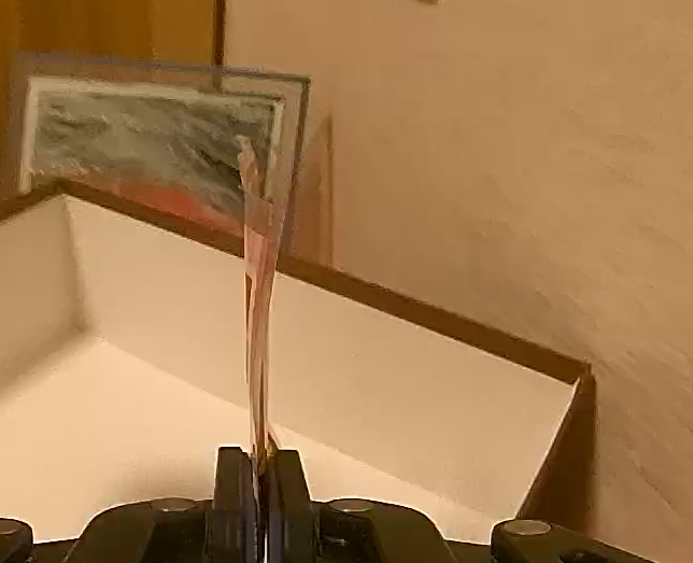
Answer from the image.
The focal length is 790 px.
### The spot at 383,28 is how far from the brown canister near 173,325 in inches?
I can't see the brown canister here.

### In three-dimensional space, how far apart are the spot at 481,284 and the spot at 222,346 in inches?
Best guess: 6.1 in.

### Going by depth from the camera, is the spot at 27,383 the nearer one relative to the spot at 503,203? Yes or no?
no

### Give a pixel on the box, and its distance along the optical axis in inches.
366,349, 16.4 in

